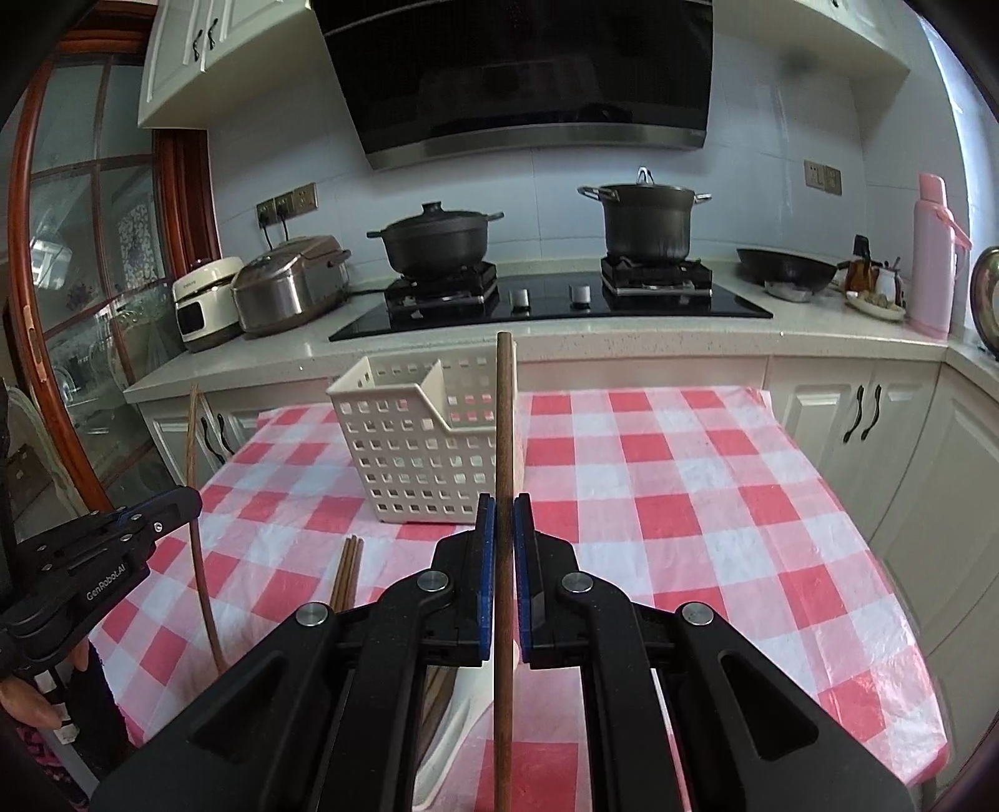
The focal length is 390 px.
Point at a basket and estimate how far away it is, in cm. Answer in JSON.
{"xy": [418, 418], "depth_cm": 29.3}
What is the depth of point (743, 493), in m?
0.328
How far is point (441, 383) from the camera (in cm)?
35.7
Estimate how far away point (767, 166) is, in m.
0.779
